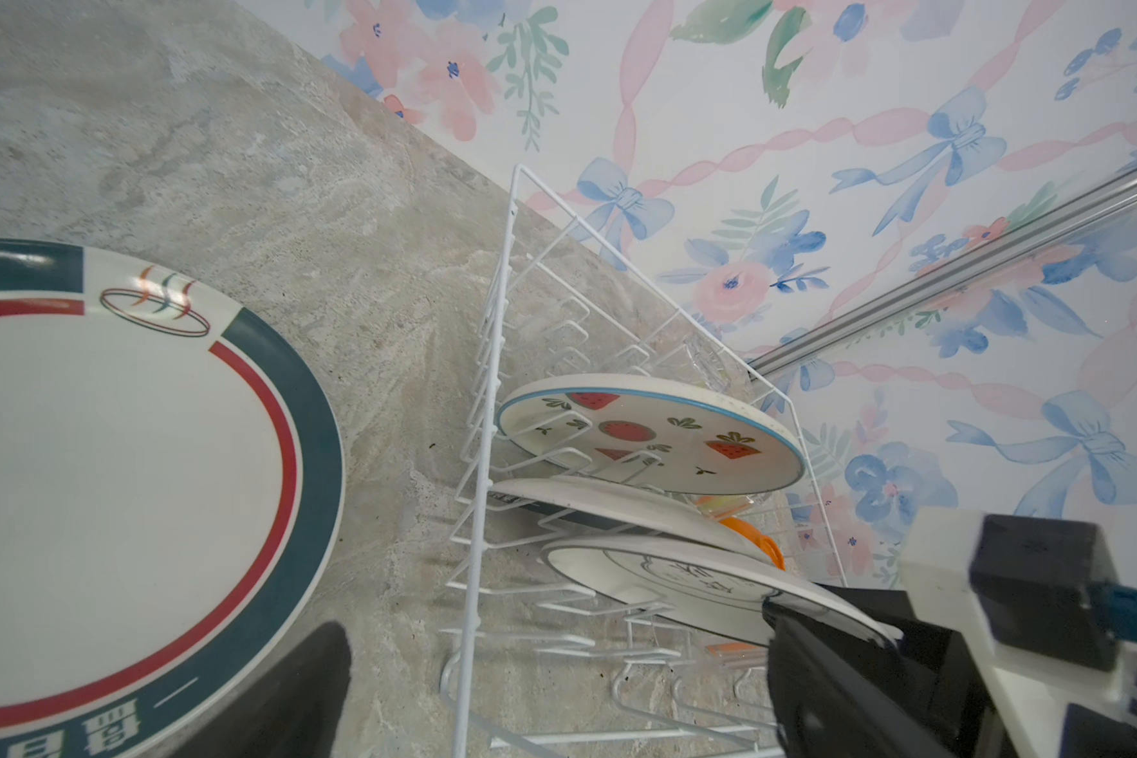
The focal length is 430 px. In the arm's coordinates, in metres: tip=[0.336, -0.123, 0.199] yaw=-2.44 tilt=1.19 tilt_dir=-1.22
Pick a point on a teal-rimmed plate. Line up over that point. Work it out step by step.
Teal-rimmed plate: at (118, 467)
Going straight down, the gripper lands at: (300, 683)
Gap right in the picture ≈ -0.099 m
Gap up in the picture ≈ 0.072 m
Picture right, in the arm's axes = (cos(yaw), sin(yaw)) = (cos(-2.44), sin(-2.44)) = (-0.764, -0.645)
Picture up, in the arm's axes = (-sin(yaw), cos(yaw)) = (0.645, -0.764)
Move = gap right · picture right + gap up · picture up = -0.099 · (-0.764, -0.645) + 0.072 · (0.645, -0.764) = (0.122, 0.009) m
Target = tip + move = (0.336, -0.123) + (0.122, 0.009) = (0.458, -0.114) m
Distance to move = √(0.122² + 0.009²) = 0.122 m
Already lined up (within 0.02 m)? 0.122 ≥ 0.02, so no
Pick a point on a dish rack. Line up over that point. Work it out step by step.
Dish rack: at (484, 467)
Going straight down, the gripper lands at: (300, 683)
Gap right in the picture ≈ 0.022 m
Gap up in the picture ≈ 0.072 m
Picture right, in the arm's axes = (cos(yaw), sin(yaw)) = (cos(-2.44), sin(-2.44)) = (-0.764, -0.645)
Picture up, in the arm's axes = (-sin(yaw), cos(yaw)) = (0.645, -0.764)
Move = gap right · picture right + gap up · picture up = 0.022 · (-0.764, -0.645) + 0.072 · (0.645, -0.764) = (0.030, -0.069) m
Target = tip + move = (0.336, -0.123) + (0.030, -0.069) = (0.366, -0.192) m
Distance to move = √(0.030² + (-0.069)²) = 0.075 m
Already lined up (within 0.02 m)? 0.075 ≥ 0.02, so no
